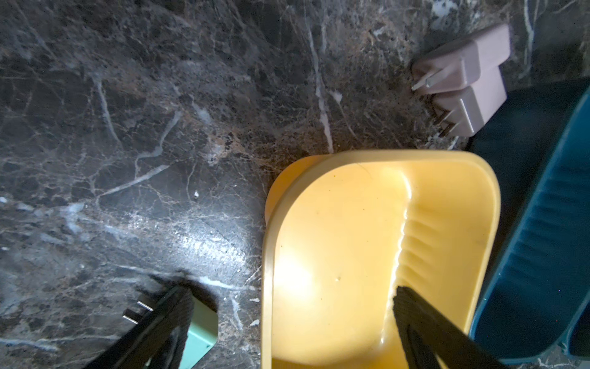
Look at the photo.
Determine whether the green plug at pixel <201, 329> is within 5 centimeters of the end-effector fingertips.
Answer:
no
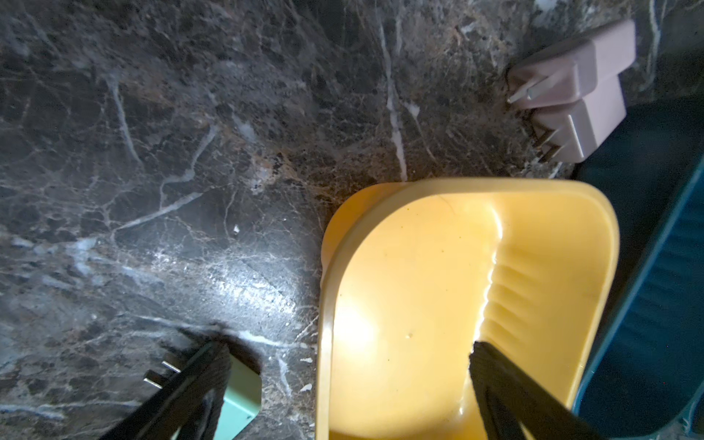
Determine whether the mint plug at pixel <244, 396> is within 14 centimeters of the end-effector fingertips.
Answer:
yes
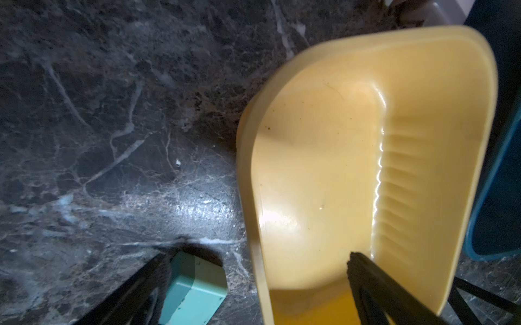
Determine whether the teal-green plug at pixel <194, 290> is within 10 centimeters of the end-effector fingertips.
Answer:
yes
